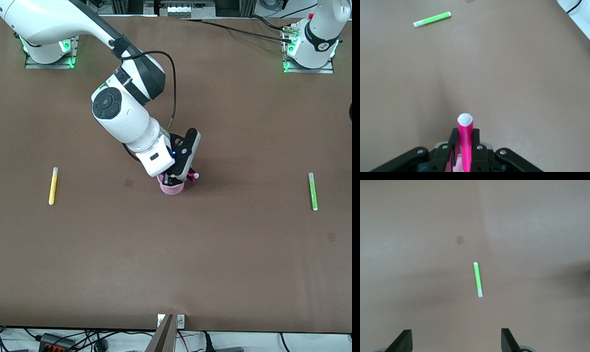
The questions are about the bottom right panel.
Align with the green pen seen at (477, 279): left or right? right
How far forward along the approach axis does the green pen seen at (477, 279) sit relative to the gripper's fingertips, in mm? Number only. 406
